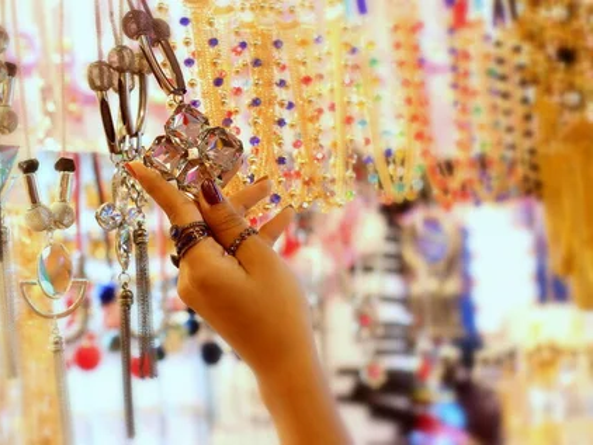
(1) What is the longest measurement of the tassel pendant near (127, 358)? In mm, please.
Solution: Around 95mm, longest side.
(2) How much jaw opening does the crystal pendant near (54, 270) require? In mm, please.
Solution: I'd estimate 20mm.
(3) How long is the crystal pendant near (54, 270) please? In mm, please.
Solution: 31mm, roughly.
(4) How far is the triangular pendant near (2, 164) from where the picture was taken? In mm, please.
Solution: Roughly 904mm from the viewpoint.
